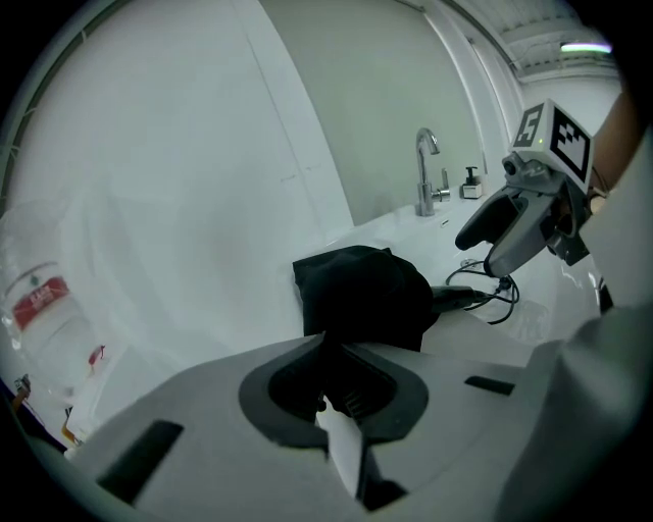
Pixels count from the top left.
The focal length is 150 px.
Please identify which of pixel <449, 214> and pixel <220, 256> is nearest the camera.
pixel <220, 256>
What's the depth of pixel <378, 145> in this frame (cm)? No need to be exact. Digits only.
53
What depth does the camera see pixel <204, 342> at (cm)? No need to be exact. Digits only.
40
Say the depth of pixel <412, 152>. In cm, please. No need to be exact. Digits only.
58
